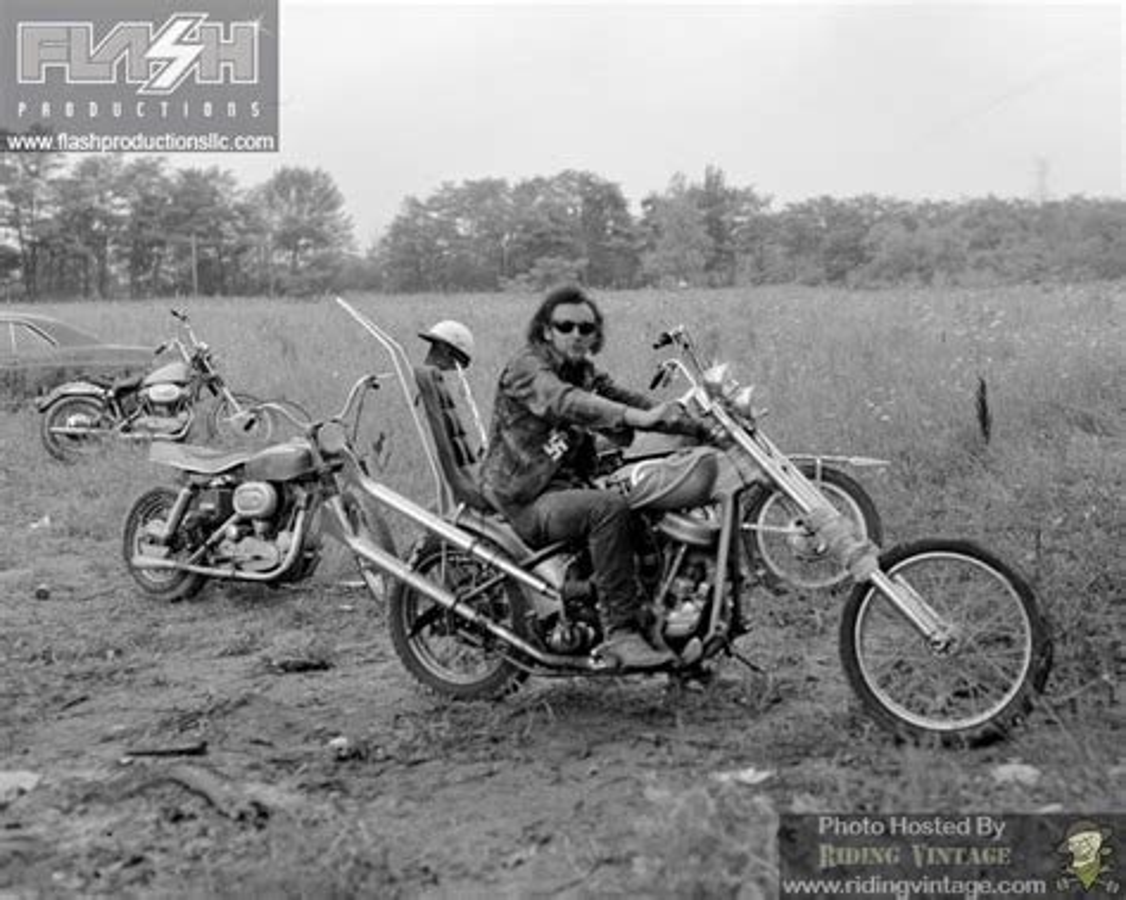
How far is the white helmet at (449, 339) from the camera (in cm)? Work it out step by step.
Endpoints: (419, 330), (471, 363)
Real size ≈ 29.0 cm
Size in the image = sqrt((471 - 419)^2 + (363 - 330)^2) = 62 px
Focal length ≈ 1250 px
Depth = focal length * real size / size in the image = 1250 * 29.0 / 62 = 584.7 cm
